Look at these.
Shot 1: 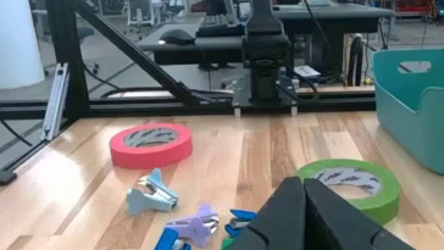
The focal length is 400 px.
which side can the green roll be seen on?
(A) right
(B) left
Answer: (A)
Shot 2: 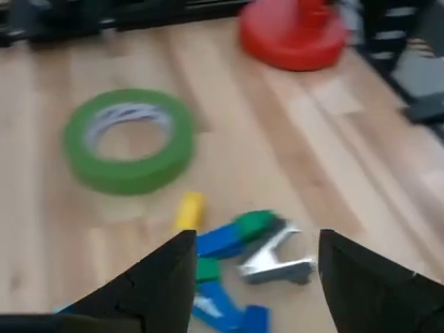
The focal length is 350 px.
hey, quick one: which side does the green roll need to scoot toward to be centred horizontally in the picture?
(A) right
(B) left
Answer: (A)
